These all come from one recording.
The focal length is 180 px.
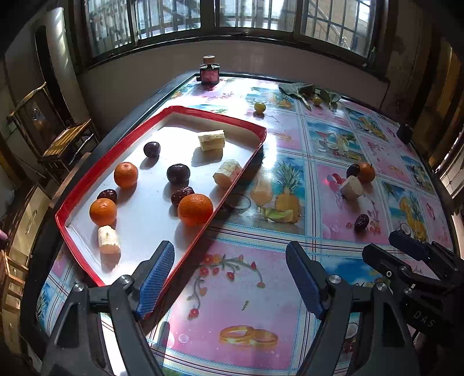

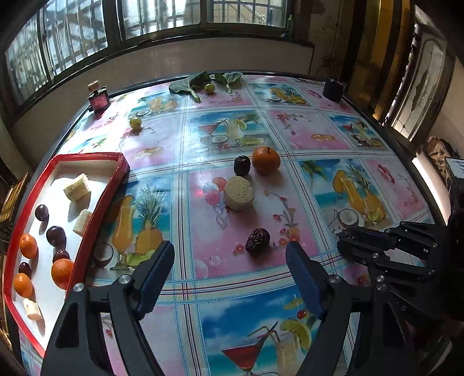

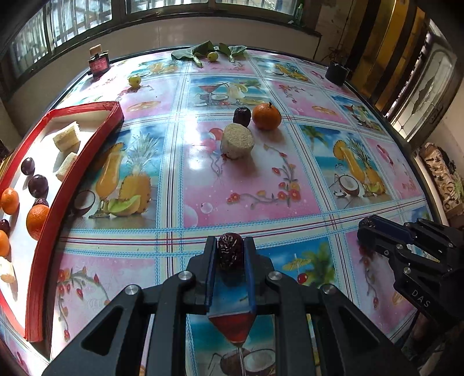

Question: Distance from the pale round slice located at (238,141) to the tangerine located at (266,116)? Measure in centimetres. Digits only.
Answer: 5.7

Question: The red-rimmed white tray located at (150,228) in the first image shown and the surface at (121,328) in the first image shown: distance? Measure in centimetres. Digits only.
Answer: 15.3

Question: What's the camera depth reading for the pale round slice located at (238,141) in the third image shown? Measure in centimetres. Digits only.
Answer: 15.0

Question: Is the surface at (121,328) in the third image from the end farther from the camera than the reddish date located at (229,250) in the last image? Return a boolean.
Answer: false

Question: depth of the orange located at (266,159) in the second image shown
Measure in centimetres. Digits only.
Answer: 19.4

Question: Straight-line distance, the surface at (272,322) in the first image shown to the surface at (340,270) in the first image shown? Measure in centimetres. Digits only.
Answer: 9.4

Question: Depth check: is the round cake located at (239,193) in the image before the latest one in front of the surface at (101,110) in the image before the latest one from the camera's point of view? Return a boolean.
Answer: true

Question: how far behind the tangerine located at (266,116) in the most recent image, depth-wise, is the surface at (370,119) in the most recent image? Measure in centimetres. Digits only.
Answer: 10.0

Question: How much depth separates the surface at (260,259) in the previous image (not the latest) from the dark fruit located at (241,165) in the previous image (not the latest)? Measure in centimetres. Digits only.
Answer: 3.8

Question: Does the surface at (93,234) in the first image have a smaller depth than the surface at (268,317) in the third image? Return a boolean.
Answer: false

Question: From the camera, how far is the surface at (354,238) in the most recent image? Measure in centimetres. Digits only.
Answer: 13.9

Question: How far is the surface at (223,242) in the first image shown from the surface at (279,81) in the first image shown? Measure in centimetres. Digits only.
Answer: 53.3

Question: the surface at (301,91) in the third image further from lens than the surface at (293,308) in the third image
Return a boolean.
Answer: true

